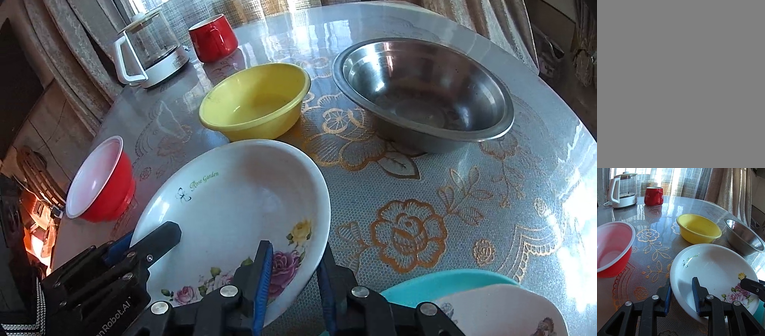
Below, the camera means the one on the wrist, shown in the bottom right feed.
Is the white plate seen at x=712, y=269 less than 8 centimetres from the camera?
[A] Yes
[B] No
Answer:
B
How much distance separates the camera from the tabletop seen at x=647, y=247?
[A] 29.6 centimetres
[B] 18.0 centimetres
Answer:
B
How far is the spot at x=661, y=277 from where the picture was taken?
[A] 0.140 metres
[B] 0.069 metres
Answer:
A
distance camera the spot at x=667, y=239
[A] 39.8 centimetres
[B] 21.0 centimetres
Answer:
B
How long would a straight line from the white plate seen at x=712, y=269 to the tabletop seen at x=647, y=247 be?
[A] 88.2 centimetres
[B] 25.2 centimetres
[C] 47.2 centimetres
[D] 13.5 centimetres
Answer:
D
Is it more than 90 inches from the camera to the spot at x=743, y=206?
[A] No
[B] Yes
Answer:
A
